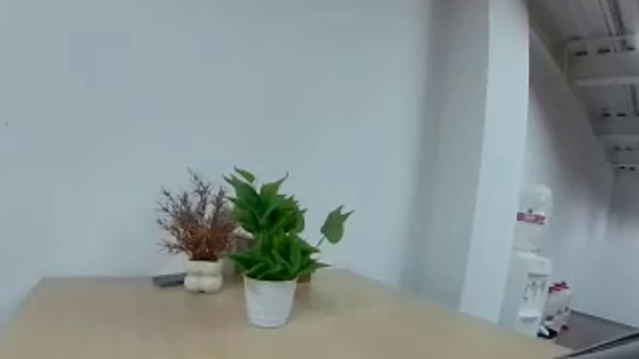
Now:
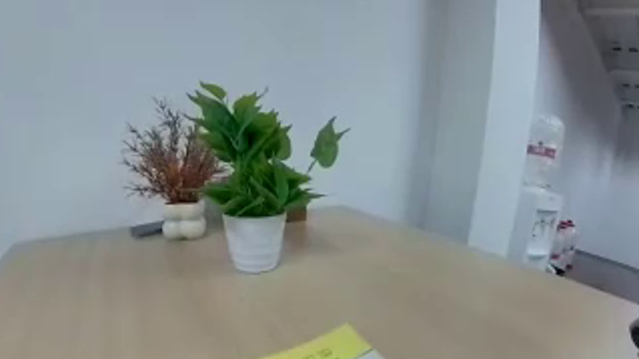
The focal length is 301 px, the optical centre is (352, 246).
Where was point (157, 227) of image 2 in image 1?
[178, 279]
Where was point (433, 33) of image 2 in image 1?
[431, 113]
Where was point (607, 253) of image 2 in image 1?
[602, 313]
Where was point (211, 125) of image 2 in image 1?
[242, 204]
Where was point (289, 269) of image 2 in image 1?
[298, 325]
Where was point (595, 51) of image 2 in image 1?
[585, 118]
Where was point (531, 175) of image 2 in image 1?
[522, 241]
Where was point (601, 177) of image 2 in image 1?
[595, 237]
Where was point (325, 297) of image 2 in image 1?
[327, 351]
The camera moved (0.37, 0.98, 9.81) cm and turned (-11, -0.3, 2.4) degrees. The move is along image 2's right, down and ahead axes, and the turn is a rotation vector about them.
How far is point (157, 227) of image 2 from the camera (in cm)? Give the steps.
Same point in image 1: (178, 279)
Lens distortion: too large to triangulate
Estimated depth ≈ 65.9 cm
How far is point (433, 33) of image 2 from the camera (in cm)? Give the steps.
Same point in image 1: (431, 113)
Lens distortion: too large to triangulate
Estimated depth ≈ 117.6 cm
